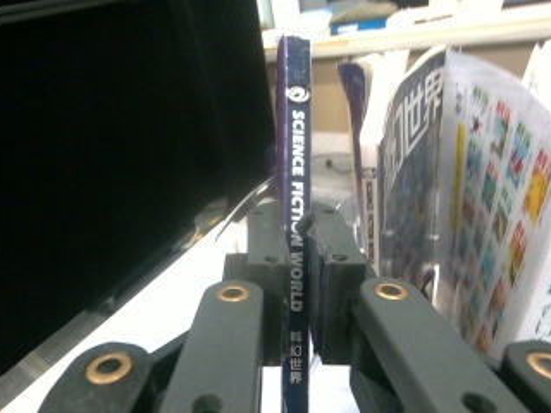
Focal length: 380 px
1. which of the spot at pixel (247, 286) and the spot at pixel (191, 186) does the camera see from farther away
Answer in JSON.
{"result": "spot at pixel (191, 186)"}
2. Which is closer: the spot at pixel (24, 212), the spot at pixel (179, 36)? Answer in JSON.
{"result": "spot at pixel (24, 212)"}
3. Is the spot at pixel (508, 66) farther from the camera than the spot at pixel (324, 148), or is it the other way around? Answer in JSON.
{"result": "spot at pixel (324, 148)"}
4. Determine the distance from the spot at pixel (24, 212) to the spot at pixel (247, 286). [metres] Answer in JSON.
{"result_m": 1.21}
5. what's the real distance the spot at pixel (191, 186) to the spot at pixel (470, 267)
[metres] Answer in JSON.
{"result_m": 1.40}
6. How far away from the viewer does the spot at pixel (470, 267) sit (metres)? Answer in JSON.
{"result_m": 0.27}
